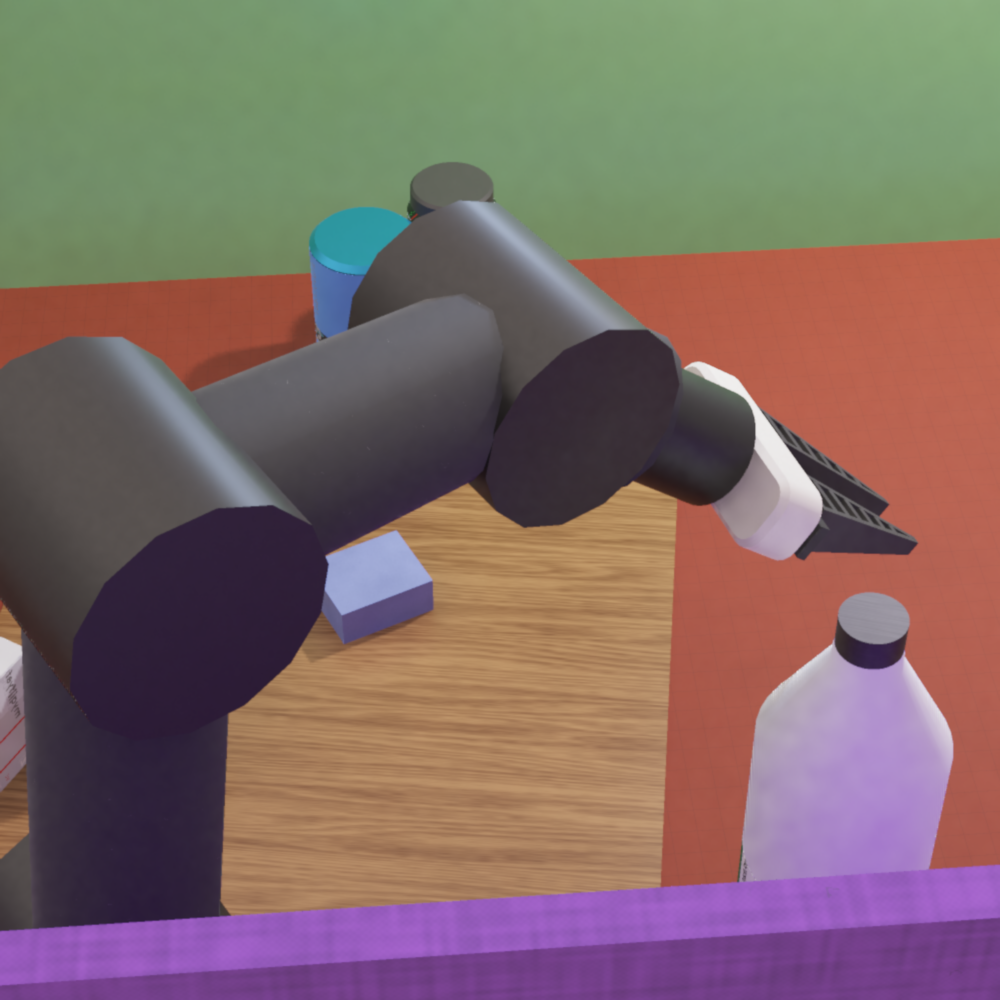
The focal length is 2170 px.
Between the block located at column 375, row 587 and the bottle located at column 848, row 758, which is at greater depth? My answer is the block.
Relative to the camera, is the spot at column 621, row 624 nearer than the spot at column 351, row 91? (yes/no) Yes
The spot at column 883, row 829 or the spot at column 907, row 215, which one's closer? The spot at column 883, row 829 is nearer the lens.
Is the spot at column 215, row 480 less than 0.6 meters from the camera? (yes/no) No
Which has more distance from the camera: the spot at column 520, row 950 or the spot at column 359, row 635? It would be the spot at column 359, row 635.
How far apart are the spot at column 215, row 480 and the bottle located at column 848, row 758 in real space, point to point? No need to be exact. Straight line: 0.3 meters.
